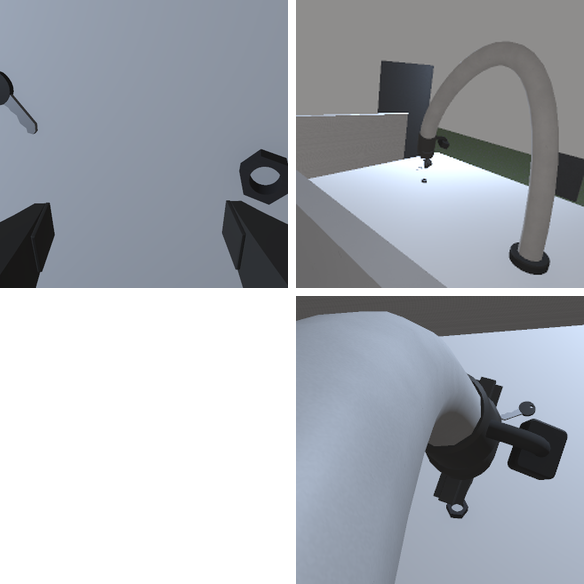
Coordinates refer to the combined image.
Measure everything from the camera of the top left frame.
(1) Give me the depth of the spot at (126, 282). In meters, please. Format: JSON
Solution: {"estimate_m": 0.189}
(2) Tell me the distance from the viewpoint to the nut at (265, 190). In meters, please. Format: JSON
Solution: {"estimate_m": 0.137}
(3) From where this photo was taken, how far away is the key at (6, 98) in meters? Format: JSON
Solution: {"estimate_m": 0.174}
